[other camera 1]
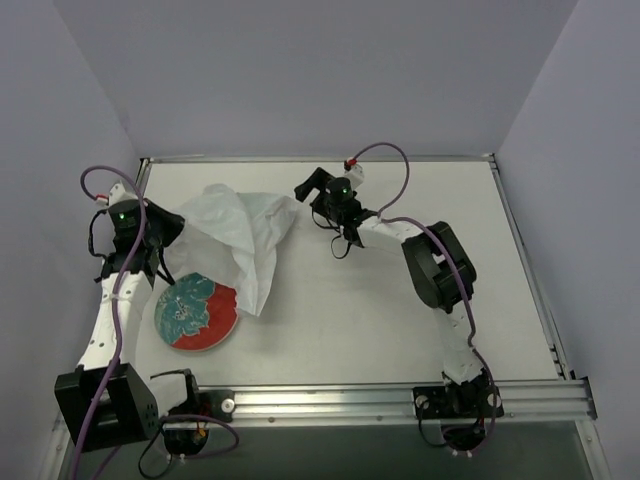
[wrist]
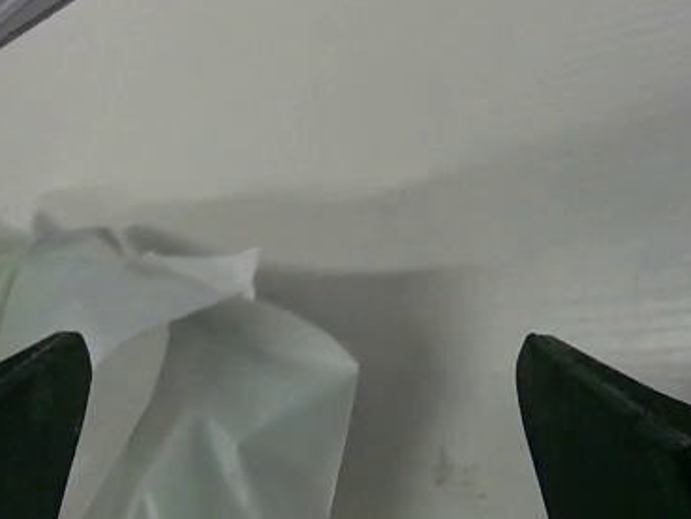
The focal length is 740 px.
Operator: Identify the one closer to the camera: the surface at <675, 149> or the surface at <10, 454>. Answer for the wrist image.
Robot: The surface at <10, 454>.
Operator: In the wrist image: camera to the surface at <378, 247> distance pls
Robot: 26.0 cm.
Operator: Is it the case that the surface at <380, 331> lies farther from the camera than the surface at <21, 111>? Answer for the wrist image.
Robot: No.
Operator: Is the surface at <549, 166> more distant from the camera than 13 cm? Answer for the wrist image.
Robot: Yes.
